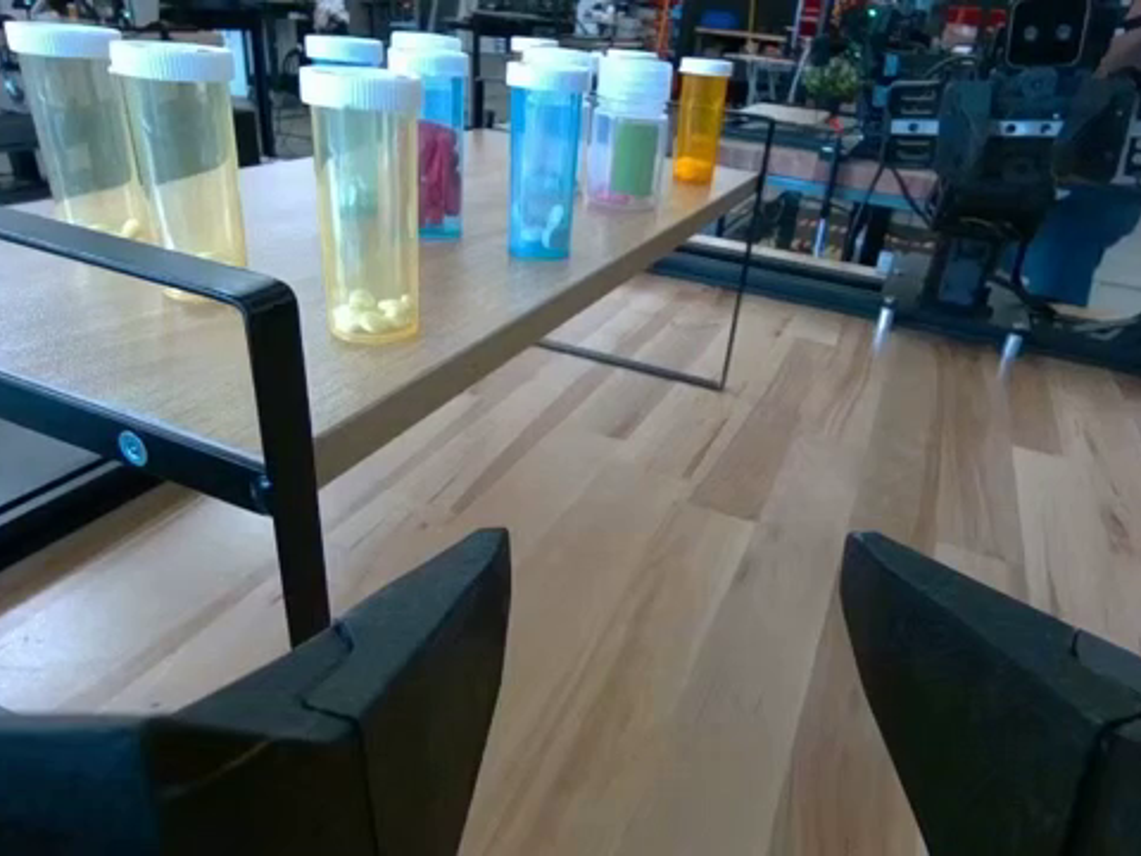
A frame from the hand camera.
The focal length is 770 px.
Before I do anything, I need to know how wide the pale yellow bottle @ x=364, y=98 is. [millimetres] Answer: That'd be about 22 millimetres.
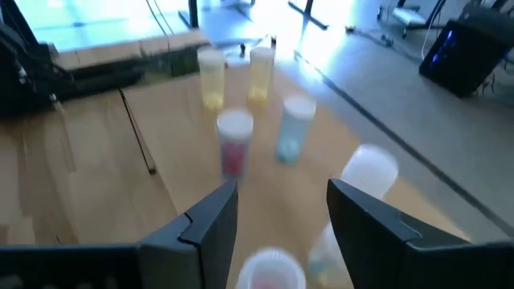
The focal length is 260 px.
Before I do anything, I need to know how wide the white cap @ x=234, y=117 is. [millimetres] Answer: That'd be about 25 millimetres.
